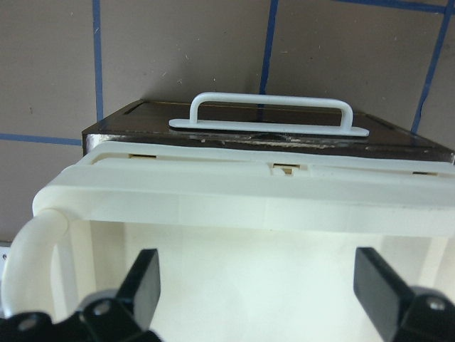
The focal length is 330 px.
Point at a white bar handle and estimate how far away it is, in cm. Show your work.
Pixel: (345, 128)
Edges: (190, 109), (352, 117)
Size in the image = √((352 - 190)² + (117 - 109)²) = 162 px
True size ≈ 16.3 cm
Depth = focal length × true size / size in the image = 330 × 16.3 / 162 = 33.2 cm
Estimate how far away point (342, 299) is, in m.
0.314
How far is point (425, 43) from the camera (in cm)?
47.3
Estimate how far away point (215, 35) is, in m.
0.465
